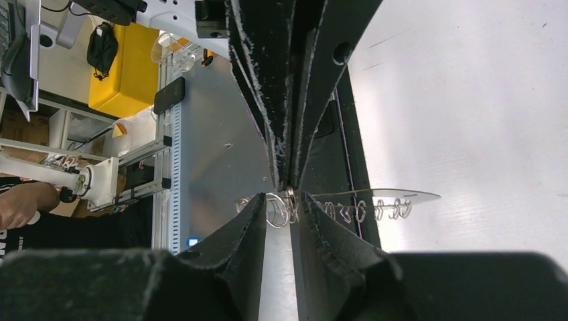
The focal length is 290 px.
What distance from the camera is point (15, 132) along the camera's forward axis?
7.159 feet

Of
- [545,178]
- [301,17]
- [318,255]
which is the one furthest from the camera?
[545,178]

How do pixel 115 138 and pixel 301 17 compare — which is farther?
pixel 115 138

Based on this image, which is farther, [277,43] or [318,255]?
[277,43]

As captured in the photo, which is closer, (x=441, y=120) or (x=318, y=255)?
(x=318, y=255)

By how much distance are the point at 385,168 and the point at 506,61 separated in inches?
8.73

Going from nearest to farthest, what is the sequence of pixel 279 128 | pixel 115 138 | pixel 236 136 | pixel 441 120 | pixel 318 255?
1. pixel 318 255
2. pixel 279 128
3. pixel 441 120
4. pixel 236 136
5. pixel 115 138

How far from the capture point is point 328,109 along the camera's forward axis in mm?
550

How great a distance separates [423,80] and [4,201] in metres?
1.052

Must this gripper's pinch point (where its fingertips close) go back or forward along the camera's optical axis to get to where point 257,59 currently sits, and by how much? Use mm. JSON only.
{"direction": "back", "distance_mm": 40}

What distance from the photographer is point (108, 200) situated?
89.0 centimetres

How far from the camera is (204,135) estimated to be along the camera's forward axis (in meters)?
0.750

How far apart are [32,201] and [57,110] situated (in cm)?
196.3

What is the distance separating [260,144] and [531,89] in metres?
0.458

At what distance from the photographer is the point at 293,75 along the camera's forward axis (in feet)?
0.396

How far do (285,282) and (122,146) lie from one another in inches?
99.46

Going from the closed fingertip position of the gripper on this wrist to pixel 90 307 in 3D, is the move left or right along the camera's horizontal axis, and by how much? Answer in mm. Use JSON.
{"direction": "left", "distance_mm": 19}

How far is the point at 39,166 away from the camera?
2.747ft

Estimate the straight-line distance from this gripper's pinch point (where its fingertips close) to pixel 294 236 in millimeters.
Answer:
409

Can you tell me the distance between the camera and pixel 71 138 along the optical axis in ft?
9.257

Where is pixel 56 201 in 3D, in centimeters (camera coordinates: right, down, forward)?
(-71.0, 12.1, 89.1)

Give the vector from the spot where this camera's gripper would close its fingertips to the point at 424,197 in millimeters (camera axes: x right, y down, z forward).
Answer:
(208, 34, 277)

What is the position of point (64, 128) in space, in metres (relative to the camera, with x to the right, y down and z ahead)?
(-1.781, -0.283, 2.318)

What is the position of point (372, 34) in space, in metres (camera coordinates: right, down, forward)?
(0.161, -0.236, 0.527)

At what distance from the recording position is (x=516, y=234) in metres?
0.359

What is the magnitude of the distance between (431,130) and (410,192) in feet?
0.326

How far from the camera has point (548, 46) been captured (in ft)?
1.240
